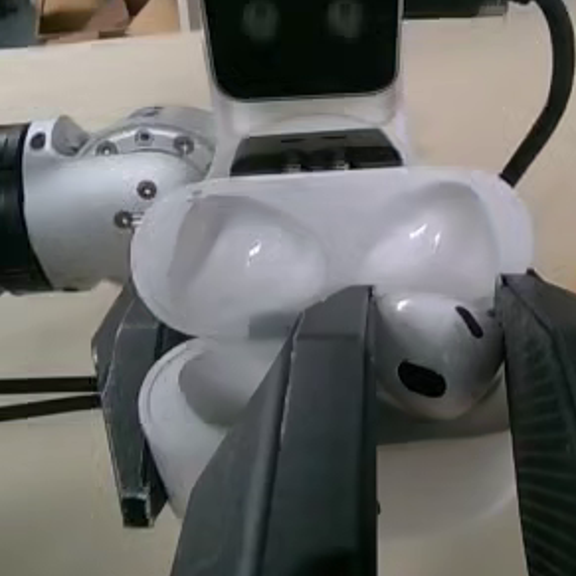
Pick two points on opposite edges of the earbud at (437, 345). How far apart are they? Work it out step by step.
Physical size ~ 1.5 cm
Edge pixels: (435, 418), (440, 296)
Size in pixels = sqrt((440 - 435)**2 + (418 - 296)**2) = 122 px
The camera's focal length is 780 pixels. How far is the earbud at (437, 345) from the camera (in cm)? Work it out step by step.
Distance from the camera = focal length * physical size / size in pixels = 780 * 1.5 / 122 = 9.6 cm
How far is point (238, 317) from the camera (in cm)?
10.4
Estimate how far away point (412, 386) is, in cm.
9.8
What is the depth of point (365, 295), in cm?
9.6
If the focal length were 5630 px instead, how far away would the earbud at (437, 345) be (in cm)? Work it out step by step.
Distance from the camera = focal length * physical size / size in pixels = 5630 * 1.5 / 122 = 69.2 cm
